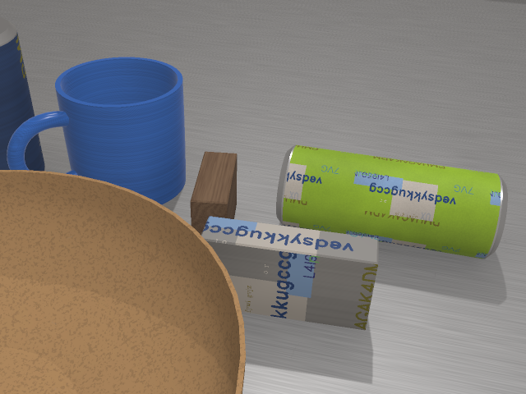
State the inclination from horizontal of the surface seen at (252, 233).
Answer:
0°
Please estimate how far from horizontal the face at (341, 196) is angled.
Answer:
61°
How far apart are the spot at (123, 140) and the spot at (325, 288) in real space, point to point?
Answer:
15.7 cm
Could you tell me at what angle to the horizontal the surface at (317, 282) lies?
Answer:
90°
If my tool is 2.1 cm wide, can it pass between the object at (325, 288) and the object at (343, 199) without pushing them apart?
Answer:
yes
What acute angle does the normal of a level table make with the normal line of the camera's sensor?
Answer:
56°
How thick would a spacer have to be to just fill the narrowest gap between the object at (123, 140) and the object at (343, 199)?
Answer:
7.4 cm
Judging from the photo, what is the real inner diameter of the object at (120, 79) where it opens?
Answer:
7.5 cm
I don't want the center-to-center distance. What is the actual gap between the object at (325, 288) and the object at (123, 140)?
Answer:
8.4 cm
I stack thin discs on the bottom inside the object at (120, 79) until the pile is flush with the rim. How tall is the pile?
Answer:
7.6 cm
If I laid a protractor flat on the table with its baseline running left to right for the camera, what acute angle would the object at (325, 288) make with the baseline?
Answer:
10°
